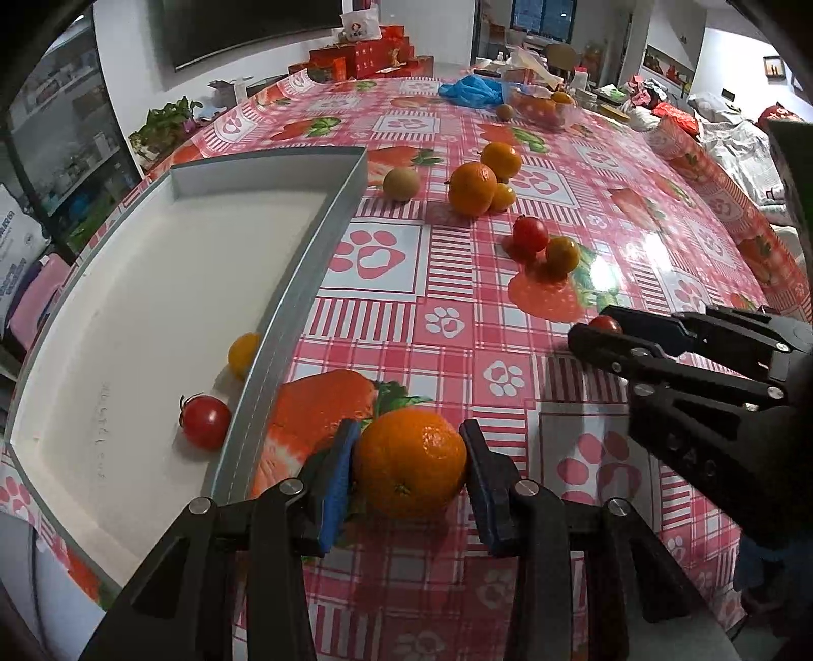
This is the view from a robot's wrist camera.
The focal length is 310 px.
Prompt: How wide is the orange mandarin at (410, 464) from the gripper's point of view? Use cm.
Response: About 3.5 cm.

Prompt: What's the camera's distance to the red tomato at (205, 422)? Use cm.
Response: About 10.2 cm.

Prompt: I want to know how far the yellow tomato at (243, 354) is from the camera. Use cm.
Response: About 12.1 cm.

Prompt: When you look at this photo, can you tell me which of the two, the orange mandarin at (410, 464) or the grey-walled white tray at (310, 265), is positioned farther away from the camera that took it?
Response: The grey-walled white tray.

